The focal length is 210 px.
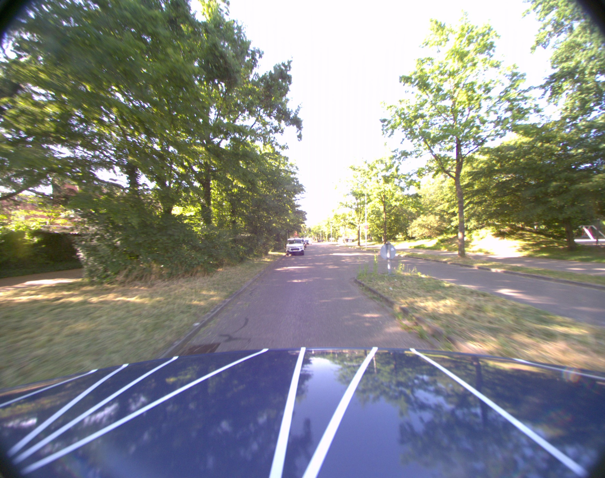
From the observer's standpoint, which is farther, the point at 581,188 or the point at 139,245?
the point at 581,188

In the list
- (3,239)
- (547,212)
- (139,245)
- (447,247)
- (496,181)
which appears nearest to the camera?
(139,245)

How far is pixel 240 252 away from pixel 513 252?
64.5 feet

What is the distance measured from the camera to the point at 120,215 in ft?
18.5

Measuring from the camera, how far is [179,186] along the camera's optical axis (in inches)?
260

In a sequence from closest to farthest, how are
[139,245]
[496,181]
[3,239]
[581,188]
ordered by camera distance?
[139,245] < [3,239] < [581,188] < [496,181]

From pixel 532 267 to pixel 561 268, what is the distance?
3.21 ft

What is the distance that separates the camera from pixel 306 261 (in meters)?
15.8

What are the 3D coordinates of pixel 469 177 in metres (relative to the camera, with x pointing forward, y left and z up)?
(14.27, -11.17, 4.28)

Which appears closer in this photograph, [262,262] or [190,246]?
[190,246]

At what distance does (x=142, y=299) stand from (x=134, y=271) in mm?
1597

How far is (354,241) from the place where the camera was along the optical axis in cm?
6424

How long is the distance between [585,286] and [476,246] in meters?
14.7

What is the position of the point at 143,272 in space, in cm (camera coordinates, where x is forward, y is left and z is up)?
(682, 515, -101)

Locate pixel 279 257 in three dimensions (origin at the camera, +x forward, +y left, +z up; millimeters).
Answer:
(18893, 2127, -1426)

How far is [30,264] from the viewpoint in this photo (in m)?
11.0

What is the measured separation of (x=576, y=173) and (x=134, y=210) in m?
20.4

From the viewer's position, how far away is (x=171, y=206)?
21.2 ft

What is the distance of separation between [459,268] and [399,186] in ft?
46.8

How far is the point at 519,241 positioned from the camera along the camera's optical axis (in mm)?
17487

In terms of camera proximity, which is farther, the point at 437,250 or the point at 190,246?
the point at 437,250

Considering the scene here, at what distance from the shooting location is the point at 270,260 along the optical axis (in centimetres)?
1579

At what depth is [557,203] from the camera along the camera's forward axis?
1094 centimetres
